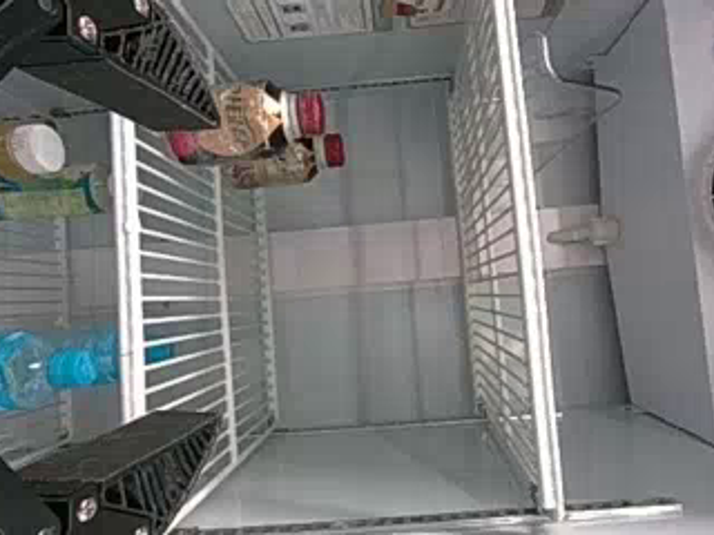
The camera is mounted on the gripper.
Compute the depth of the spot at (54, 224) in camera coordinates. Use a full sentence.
The depth of the spot at (54, 224) is 70.0 cm.

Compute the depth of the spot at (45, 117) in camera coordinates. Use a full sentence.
The depth of the spot at (45, 117) is 68.7 cm.

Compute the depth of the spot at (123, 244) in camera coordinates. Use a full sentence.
The depth of the spot at (123, 244) is 35.5 cm.

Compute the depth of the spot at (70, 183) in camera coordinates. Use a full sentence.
The depth of the spot at (70, 183) is 53.1 cm.

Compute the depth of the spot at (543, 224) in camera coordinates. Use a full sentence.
The depth of the spot at (543, 224) is 64.6 cm.

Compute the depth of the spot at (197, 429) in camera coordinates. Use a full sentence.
The depth of the spot at (197, 429) is 16.6 cm.

